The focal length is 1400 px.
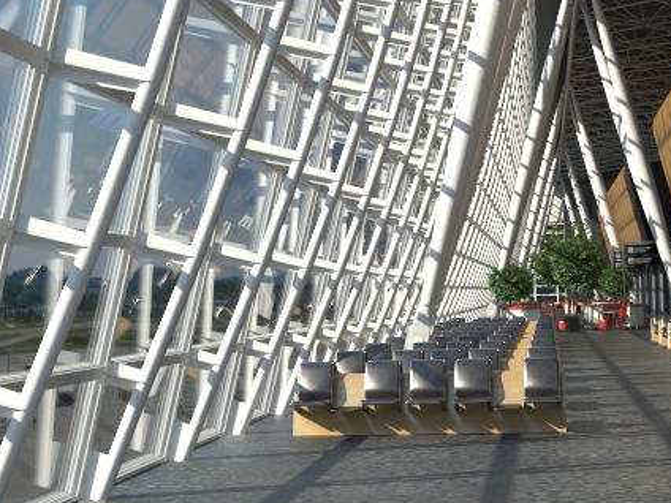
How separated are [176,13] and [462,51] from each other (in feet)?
89.7

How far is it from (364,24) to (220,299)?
678 centimetres

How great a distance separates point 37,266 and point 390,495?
3567 mm

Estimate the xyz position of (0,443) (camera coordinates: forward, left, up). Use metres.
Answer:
(9.94, 2.38, -1.37)

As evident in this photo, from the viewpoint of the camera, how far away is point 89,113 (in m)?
10.2

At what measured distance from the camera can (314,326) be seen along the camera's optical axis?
64.5 ft

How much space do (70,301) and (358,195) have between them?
35.9 feet

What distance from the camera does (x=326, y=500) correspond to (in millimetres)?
11311

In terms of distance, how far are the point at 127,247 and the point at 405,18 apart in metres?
13.8

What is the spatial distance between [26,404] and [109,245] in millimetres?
2382

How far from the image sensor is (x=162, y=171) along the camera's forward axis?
40.5 feet

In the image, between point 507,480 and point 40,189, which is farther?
point 507,480

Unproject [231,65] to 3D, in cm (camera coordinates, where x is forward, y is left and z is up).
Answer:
(1390, 102, 184)

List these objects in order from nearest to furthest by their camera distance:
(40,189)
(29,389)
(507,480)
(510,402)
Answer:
(29,389) → (40,189) → (507,480) → (510,402)

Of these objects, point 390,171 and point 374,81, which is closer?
point 374,81

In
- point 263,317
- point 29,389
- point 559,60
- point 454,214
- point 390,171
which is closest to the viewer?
point 29,389

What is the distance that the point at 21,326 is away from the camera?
32.3 feet

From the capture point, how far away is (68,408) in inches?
444

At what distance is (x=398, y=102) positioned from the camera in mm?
19573

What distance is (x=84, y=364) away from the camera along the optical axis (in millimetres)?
11414

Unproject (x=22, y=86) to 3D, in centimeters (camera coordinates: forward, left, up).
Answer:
(896, 199, 105)

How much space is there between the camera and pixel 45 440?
10.9m

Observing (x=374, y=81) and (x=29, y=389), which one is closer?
(x=29, y=389)
